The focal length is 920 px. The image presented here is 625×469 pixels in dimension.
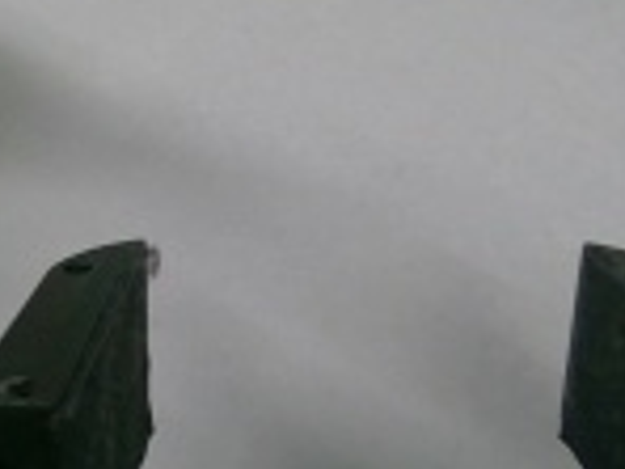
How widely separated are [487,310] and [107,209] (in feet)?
0.22

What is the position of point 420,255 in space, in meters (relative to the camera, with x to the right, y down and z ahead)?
(0.018, 0.004, 0.155)

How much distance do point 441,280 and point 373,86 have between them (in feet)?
0.14

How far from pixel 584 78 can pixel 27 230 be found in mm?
106

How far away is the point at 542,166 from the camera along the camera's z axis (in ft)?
0.54

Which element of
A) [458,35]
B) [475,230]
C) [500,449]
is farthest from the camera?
[458,35]

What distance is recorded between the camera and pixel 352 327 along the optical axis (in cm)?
14.8

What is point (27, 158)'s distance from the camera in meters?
0.16

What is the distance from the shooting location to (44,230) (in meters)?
0.16

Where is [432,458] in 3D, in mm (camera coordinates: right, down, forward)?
(18, 33, 137)

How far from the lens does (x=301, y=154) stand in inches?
6.49

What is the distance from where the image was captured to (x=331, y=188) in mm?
161

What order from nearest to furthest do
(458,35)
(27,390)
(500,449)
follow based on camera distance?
(27,390) → (500,449) → (458,35)

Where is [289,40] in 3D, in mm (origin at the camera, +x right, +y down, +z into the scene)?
(-5, -38, 179)

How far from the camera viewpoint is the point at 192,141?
0.545 feet

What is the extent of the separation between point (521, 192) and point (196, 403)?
0.07 m

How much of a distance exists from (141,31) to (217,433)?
0.273ft

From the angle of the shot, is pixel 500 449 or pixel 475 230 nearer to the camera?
pixel 500 449

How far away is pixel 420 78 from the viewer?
17.4cm

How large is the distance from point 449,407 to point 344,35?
0.08m

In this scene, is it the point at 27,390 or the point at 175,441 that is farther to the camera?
the point at 175,441

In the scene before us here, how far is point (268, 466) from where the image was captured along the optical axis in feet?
0.45

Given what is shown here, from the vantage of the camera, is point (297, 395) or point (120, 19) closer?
point (297, 395)
